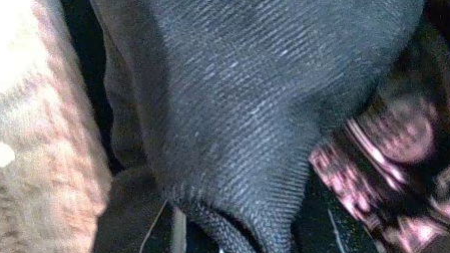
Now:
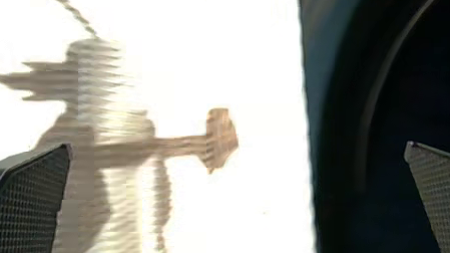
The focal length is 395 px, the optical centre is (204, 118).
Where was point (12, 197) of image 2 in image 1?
on the gripper
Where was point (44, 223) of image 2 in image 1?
on the gripper
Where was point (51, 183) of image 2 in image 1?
on the gripper
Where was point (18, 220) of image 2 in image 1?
on the gripper
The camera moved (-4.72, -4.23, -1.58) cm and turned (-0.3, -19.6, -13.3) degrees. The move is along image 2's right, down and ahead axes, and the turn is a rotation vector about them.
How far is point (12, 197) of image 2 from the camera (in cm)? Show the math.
Match in image 1: it moves with the camera, so can't triangulate
Depth: about 8.0 cm
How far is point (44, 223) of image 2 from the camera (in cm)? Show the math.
Match in image 1: it moves with the camera, so can't triangulate
Depth: about 9.3 cm
